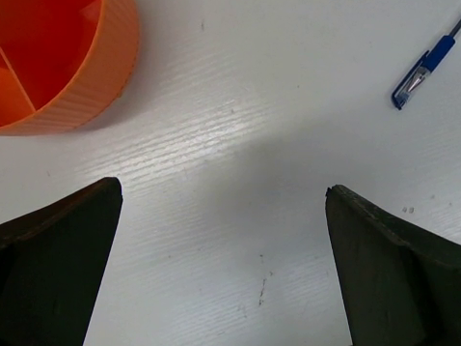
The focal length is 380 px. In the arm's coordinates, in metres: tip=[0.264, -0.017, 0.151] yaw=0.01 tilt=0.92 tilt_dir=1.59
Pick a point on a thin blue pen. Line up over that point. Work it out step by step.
Thin blue pen: pixel (432, 57)
Going straight down, the gripper lands at: (233, 176)
Gap right in the image ≈ 0.149 m
Gap up in the image ≈ 0.090 m
Image right, in the arm's axes = (cos(yaw), sin(yaw)) = (cos(0.01), sin(0.01)) = (1.000, 0.010)
Image up, in the arm's axes = (-sin(yaw), cos(yaw)) = (-0.010, 1.000)
Move = gap right · image right + gap up · image up = 0.149 · (1.000, 0.010) + 0.090 · (-0.010, 1.000) = (0.148, 0.091) m
Goal = tip + move = (0.264, -0.017) + (0.148, 0.091) = (0.412, 0.074) m
Distance to move = √(0.148² + 0.091²) = 0.174 m
Lined up before the move (within 0.02 m)? 0.174 ≥ 0.02, so no
